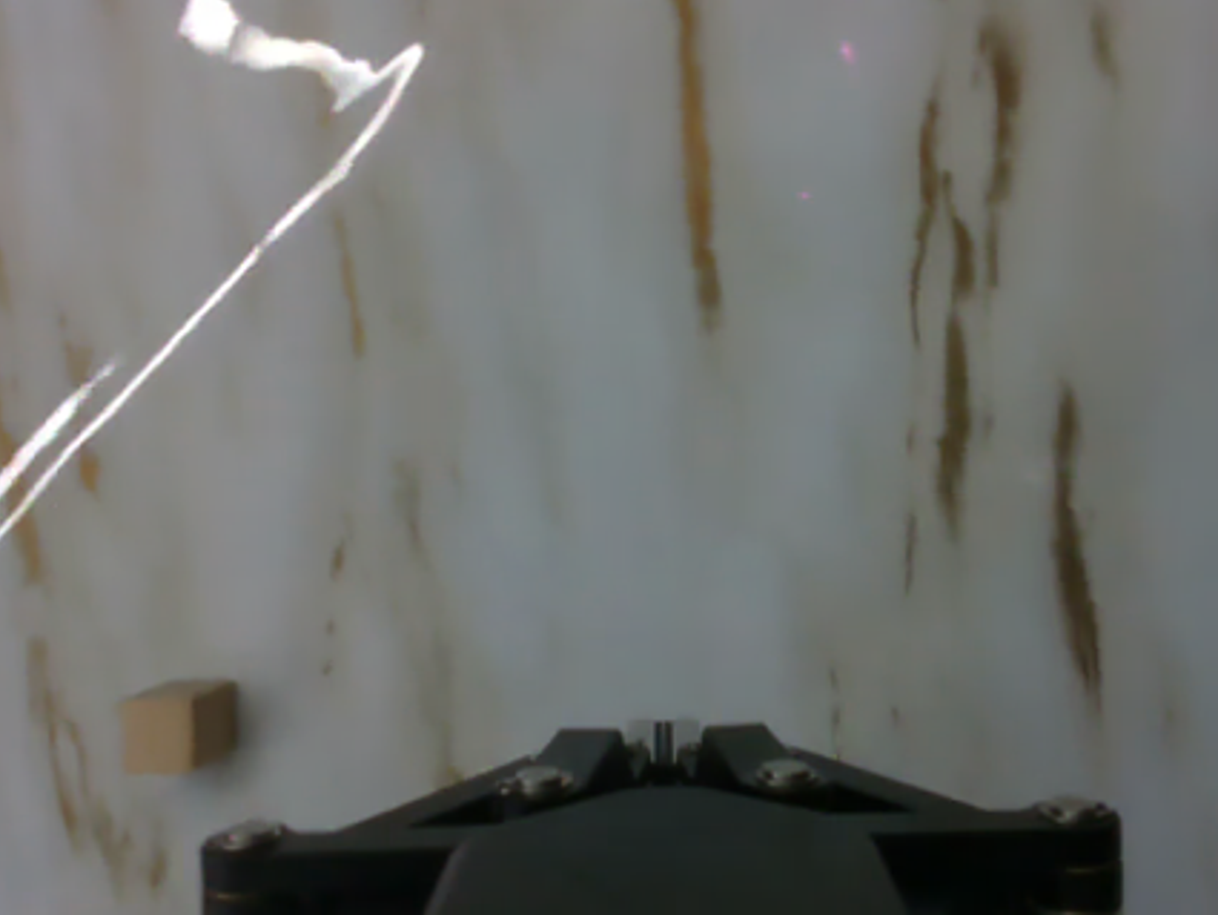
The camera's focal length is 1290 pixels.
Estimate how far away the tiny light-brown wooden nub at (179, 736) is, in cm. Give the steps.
Real size ≈ 2.2 cm
Edge pixels: (179, 681), (179, 773)
Size in the image = 773 - 681 = 92 px
Depth = focal length · real size / size in the image = 1290 · 2.2 / 92 = 30.8 cm
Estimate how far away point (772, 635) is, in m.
0.31
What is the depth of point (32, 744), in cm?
35.2
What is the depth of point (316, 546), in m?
0.34
